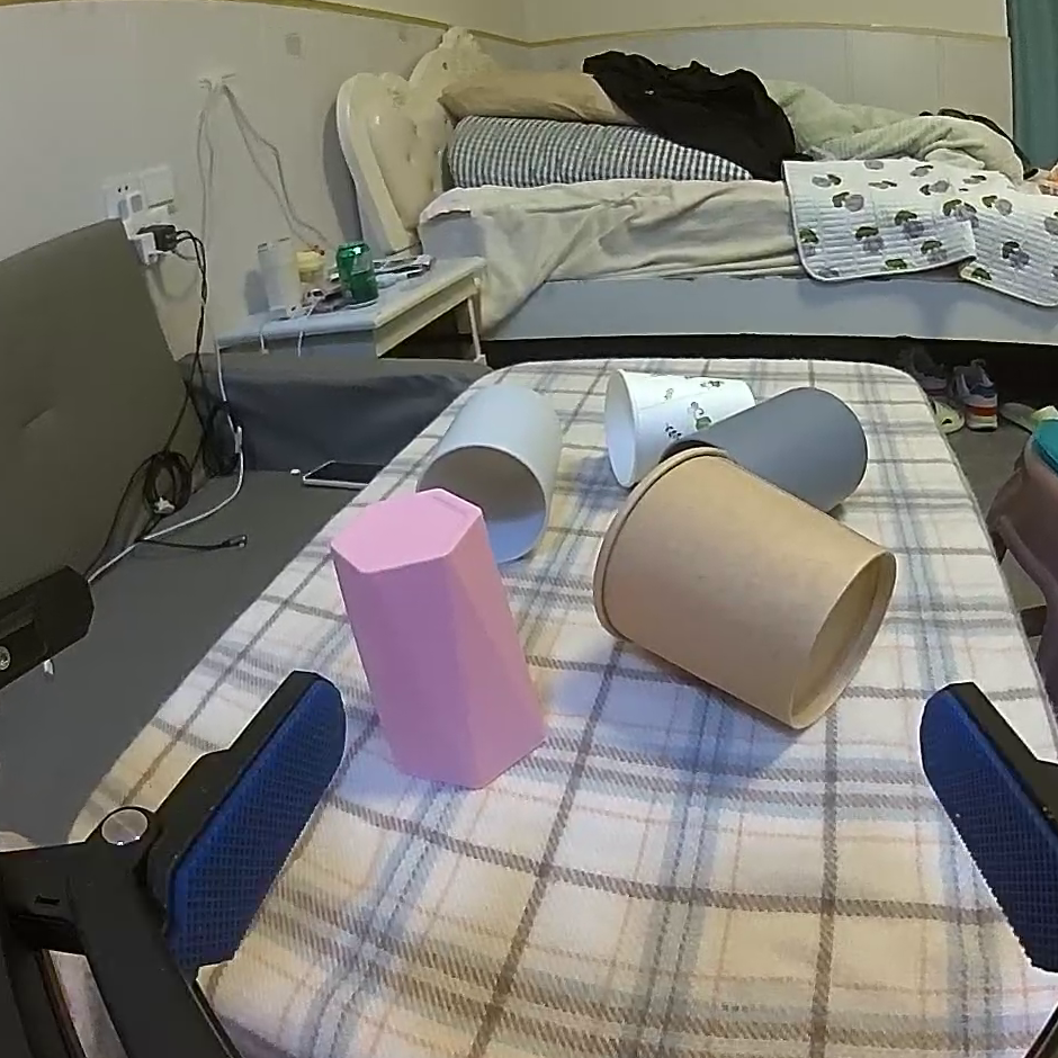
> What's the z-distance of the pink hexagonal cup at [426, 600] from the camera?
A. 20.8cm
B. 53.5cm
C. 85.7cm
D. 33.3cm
A. 20.8cm
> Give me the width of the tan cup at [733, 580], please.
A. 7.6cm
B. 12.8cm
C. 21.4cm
A. 7.6cm
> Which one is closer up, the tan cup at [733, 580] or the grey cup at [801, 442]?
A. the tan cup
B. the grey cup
A. the tan cup
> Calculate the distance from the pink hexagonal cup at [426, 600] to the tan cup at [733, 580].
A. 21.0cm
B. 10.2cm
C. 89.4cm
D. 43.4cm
B. 10.2cm
